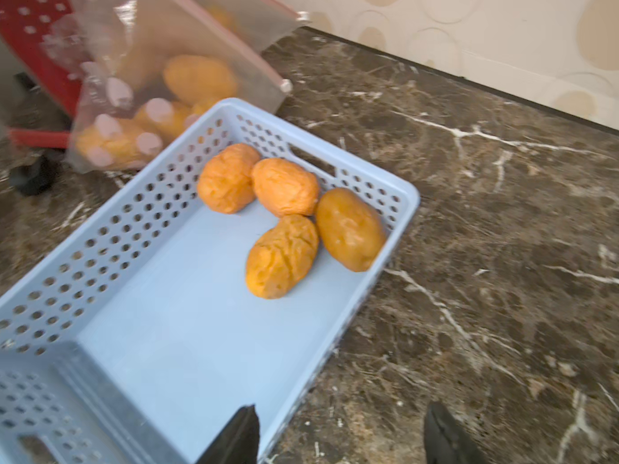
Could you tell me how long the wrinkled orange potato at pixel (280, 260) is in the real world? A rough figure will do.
Looks like 86 millimeters.
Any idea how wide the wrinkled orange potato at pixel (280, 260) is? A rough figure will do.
Roughly 56 millimeters.
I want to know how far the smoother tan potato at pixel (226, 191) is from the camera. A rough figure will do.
The depth is 336 millimeters.
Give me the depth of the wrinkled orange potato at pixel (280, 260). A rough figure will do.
Looks like 288 millimeters.
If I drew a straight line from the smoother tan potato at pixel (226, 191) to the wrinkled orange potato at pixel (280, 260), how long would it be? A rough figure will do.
Close to 110 millimeters.
